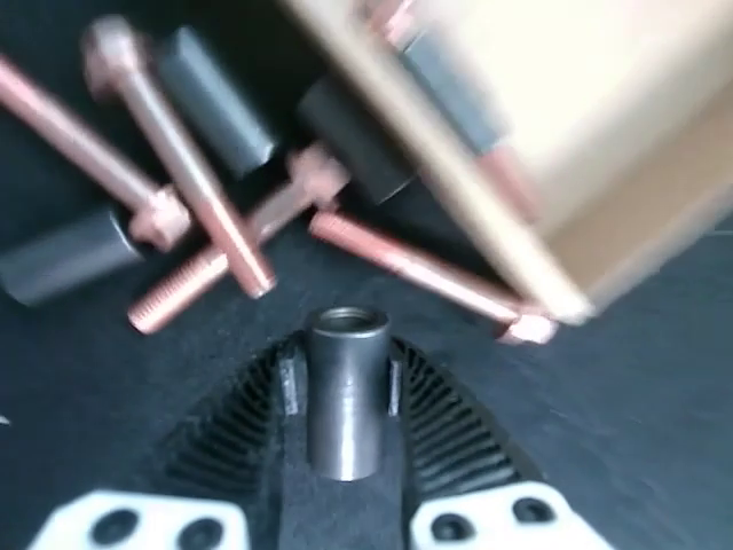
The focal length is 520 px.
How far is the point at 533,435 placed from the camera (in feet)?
0.633

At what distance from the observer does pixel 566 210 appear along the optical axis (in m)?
0.171

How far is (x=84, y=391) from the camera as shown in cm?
17.0

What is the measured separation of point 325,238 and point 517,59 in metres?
0.080

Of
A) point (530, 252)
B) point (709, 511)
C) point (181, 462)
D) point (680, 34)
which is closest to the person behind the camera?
point (181, 462)

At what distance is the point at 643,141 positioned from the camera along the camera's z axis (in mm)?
168

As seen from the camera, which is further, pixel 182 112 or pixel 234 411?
pixel 182 112

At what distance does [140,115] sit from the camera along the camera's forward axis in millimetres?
136

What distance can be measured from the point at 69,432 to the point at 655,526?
0.224 metres

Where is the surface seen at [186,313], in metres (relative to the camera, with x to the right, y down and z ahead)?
(-0.057, 0.015, 0.169)

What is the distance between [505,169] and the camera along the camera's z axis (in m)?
0.152

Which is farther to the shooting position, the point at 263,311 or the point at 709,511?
the point at 709,511

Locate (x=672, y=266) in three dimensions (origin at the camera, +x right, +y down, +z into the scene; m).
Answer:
(0.109, 0.000, 0.184)

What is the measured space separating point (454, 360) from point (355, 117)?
0.092 meters

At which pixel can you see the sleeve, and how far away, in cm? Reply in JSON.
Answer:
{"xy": [347, 390], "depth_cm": 11.9}

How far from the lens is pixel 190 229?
162 millimetres

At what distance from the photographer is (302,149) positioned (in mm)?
161

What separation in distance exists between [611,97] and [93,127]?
6.21 inches
